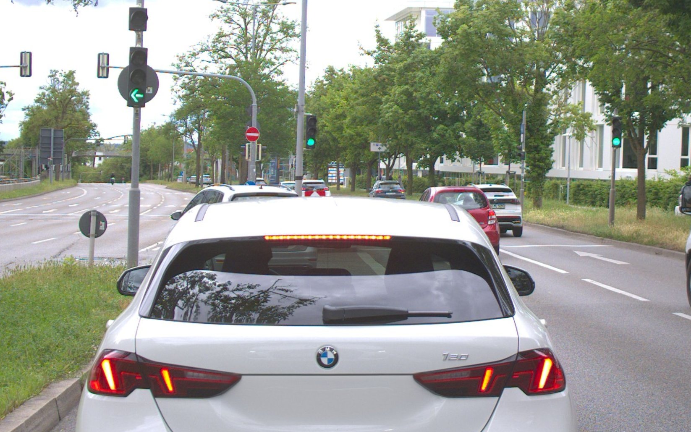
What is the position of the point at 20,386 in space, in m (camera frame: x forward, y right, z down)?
(9.39, -2.12, 1.10)

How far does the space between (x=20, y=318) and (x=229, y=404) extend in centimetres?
877

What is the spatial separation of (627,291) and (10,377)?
13.3m

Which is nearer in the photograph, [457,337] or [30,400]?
[457,337]

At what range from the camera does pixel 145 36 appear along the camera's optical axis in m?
20.8

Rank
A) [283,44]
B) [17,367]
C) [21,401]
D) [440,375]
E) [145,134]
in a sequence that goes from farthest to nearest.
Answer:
[283,44] → [145,134] → [17,367] → [21,401] → [440,375]

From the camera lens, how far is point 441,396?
15.0 ft

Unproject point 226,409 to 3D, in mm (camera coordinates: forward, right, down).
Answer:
(4707, -390, 628)

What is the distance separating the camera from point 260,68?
63.3 meters

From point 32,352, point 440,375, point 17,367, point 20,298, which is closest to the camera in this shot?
point 440,375

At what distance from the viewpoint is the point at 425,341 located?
15.2ft

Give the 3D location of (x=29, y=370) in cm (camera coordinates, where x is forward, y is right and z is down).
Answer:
(988, -217, 105)

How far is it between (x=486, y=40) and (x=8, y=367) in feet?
171

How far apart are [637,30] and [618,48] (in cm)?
160

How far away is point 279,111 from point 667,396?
52.6 m

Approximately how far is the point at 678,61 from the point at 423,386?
34822mm

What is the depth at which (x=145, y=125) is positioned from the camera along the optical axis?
68.0ft

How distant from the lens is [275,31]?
7532cm

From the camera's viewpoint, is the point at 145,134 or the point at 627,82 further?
the point at 627,82

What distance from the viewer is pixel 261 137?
5671 cm

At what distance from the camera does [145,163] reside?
20.8m

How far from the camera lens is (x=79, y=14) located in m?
13.2
